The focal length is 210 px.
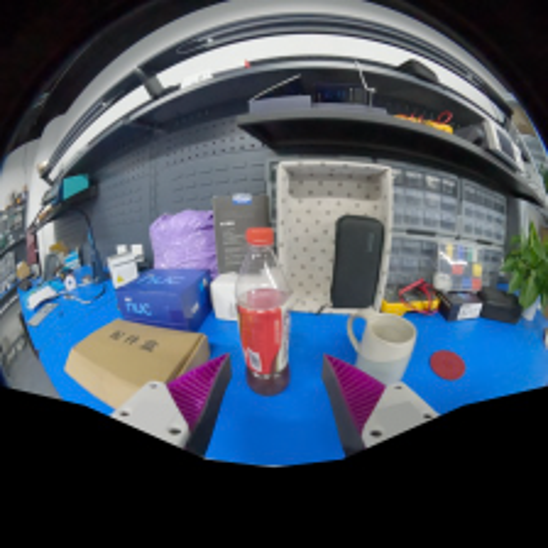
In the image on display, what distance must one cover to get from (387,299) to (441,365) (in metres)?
0.227

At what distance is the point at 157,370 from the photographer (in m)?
0.237

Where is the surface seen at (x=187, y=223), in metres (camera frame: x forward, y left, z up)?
(0.544, 0.243, 0.135)

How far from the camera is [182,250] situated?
553 millimetres

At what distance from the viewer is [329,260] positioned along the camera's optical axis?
1.671 ft

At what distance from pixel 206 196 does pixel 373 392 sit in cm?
80.5

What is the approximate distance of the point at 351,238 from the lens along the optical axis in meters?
0.439

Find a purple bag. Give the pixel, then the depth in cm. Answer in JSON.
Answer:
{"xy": [184, 238], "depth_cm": 54.9}

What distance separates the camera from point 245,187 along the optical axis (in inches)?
27.64

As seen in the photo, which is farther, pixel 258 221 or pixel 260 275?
pixel 258 221

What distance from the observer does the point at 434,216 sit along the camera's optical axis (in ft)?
1.479

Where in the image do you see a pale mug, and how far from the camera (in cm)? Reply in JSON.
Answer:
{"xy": [382, 341], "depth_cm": 23.7}

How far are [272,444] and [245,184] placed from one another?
72.7 centimetres

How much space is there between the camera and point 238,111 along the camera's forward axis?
0.604 m

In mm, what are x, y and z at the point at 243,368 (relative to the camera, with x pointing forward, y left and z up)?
(338, 55, -163)

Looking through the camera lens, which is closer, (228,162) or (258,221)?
(258,221)

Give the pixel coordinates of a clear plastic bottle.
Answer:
(262, 311)

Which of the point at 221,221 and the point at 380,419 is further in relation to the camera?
the point at 221,221

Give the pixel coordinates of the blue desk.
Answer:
[466, 368]

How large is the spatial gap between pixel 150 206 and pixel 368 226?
877 millimetres

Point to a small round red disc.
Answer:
[446,365]

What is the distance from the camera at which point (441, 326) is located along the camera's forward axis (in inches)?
15.60

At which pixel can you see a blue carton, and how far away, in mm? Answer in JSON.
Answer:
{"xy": [167, 297], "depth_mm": 397}
